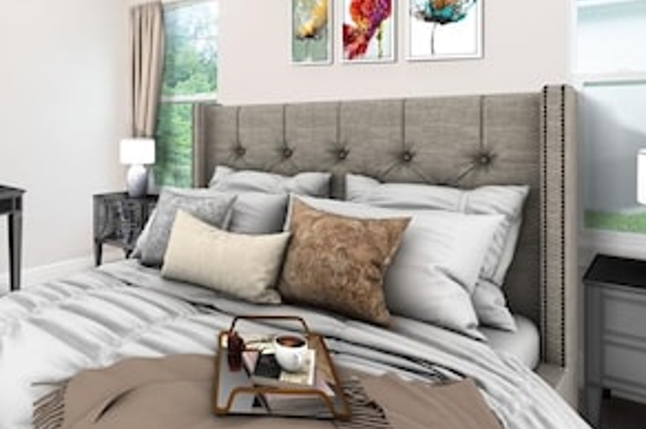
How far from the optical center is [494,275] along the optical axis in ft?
8.12

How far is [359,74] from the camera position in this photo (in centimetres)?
328

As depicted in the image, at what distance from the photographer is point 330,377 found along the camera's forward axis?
1584 mm

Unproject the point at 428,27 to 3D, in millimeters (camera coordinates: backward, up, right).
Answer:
(-3057, 983, 515)

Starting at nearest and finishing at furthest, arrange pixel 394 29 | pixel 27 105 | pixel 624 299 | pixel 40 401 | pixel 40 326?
1. pixel 40 401
2. pixel 40 326
3. pixel 624 299
4. pixel 394 29
5. pixel 27 105

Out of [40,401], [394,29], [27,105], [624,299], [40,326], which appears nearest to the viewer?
[40,401]

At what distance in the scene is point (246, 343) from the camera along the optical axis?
1.66 meters

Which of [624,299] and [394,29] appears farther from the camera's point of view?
[394,29]

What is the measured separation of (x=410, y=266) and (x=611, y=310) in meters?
0.80

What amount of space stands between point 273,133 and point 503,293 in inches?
53.9

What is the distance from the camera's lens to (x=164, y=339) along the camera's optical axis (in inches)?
69.2

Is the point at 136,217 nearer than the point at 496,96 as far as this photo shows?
No

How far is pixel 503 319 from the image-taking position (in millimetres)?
2359

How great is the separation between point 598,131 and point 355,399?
1.97m

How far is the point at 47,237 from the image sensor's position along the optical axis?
4.01 metres

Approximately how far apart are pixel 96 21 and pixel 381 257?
3.23 meters

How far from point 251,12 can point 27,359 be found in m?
2.72

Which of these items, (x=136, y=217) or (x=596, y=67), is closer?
(x=596, y=67)

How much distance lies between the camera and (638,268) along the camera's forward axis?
275 cm

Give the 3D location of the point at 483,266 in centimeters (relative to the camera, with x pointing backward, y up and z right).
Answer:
(-239, -16, 55)

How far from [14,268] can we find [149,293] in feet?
6.19

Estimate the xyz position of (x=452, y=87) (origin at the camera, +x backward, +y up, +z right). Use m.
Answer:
(-3.05, 0.66, 0.61)

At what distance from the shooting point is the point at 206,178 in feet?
11.7
